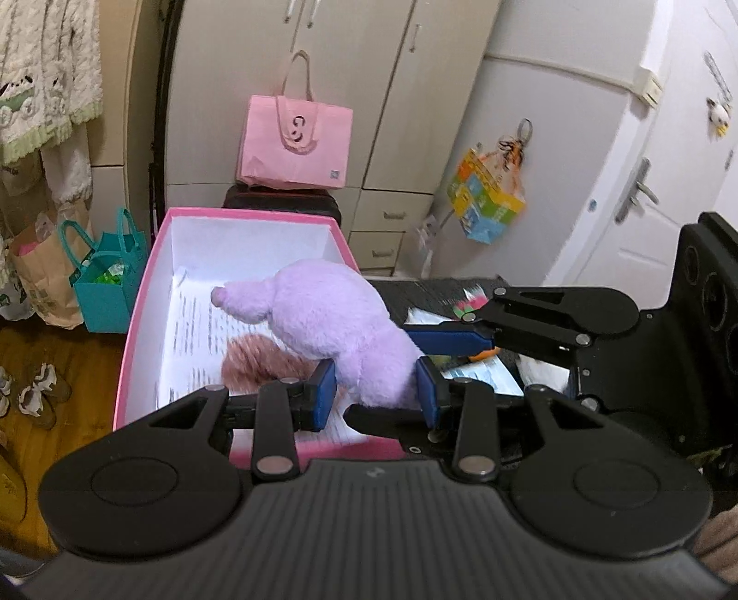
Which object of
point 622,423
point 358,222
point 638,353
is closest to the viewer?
point 622,423

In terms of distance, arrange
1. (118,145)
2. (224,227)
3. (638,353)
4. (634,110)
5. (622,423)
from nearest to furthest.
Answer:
(622,423), (638,353), (224,227), (634,110), (118,145)

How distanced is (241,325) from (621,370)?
365mm

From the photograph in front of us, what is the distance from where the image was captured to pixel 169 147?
83.3cm

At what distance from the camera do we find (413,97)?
1.064 metres

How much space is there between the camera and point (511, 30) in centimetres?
93.0

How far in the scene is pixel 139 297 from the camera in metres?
0.226

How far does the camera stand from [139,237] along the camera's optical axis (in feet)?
2.861

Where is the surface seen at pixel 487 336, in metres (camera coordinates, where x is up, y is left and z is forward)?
(-0.025, -0.057, 0.165)

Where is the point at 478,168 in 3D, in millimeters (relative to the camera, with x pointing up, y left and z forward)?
(376, -332, 1017)

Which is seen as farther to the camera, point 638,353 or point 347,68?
point 347,68

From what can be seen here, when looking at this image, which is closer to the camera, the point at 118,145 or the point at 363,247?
the point at 118,145

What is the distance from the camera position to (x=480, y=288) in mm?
574

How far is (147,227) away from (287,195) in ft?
2.210

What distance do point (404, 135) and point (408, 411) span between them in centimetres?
118.1

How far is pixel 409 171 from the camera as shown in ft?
4.145

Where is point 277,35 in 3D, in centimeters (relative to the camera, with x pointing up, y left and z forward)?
(71.4, 27.4, 76.3)

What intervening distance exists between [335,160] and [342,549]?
3.329 feet

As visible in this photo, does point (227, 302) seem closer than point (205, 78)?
Yes

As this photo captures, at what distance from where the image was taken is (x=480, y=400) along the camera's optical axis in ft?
0.316

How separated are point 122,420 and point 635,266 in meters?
1.414

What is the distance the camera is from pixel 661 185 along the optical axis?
2.592 feet

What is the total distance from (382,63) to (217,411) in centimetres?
114.0
